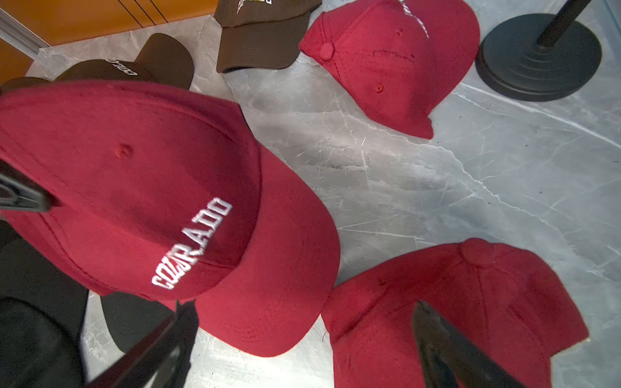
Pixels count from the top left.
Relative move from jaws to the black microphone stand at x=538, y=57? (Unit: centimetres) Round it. 26 cm to the right, 10 cm up, 22 cm forward
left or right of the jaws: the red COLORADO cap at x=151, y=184 left
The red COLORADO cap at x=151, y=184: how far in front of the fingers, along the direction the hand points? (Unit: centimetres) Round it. 6 cm
